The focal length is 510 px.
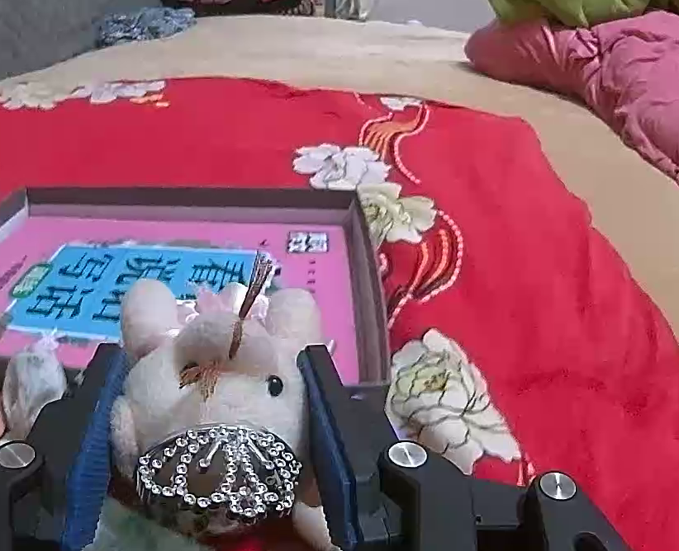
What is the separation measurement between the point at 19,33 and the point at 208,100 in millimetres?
663

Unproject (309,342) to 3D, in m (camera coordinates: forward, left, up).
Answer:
(0.128, 0.007, -0.017)

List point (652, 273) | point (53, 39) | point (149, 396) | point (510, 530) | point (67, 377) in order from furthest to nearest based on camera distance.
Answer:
point (53, 39) > point (652, 273) > point (67, 377) > point (149, 396) > point (510, 530)

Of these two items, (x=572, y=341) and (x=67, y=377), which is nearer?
(x=67, y=377)

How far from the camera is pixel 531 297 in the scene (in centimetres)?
35.7

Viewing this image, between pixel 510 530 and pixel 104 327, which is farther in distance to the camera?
pixel 104 327

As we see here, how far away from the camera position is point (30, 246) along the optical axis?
1.185ft

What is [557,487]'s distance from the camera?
2.95 inches

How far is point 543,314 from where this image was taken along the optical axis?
1.123ft

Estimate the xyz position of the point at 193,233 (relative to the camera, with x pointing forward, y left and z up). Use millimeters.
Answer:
(399, 117, 33)

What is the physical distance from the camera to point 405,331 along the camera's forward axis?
29.9 cm

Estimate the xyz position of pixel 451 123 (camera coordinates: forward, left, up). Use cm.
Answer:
(65.1, -15.6, 19.6)

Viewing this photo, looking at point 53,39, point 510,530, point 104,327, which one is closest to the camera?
point 510,530

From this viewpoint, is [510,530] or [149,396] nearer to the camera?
[510,530]

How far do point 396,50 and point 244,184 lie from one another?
0.911 m

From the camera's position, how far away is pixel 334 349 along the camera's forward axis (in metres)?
0.287

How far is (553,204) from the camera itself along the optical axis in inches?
19.22

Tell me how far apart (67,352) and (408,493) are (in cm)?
25.0

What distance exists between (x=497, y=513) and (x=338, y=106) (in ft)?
2.107

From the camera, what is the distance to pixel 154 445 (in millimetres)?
93

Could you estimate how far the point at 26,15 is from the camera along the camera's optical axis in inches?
36.04

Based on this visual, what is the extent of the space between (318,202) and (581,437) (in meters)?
0.274

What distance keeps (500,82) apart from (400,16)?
1.942 metres
